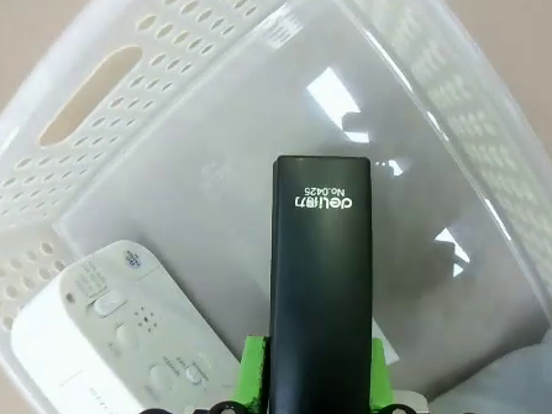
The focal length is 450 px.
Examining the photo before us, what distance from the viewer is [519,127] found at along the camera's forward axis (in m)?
0.110

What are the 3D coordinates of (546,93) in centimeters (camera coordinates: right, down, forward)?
(11.7, -5.1, 16.6)

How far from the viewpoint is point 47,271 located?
213 millimetres

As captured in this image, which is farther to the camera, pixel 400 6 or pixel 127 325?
pixel 127 325

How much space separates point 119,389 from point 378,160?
0.464ft

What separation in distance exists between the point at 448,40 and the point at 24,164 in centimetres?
15.9

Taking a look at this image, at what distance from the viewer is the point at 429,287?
0.193 m

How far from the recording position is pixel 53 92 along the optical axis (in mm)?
137

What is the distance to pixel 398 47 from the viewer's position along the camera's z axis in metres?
0.171

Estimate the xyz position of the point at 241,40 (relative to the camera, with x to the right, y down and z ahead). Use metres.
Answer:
(-0.016, -0.075, 0.191)

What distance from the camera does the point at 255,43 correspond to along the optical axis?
192 millimetres

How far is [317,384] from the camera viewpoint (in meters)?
0.110

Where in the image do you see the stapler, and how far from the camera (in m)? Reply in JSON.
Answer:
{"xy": [316, 295], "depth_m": 0.117}

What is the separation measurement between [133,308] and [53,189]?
7.2cm

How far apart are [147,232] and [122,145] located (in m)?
0.046

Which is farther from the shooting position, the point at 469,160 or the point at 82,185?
the point at 82,185

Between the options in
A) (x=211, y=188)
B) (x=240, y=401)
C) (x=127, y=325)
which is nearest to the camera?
(x=240, y=401)

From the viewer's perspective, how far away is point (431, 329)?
19.6 centimetres
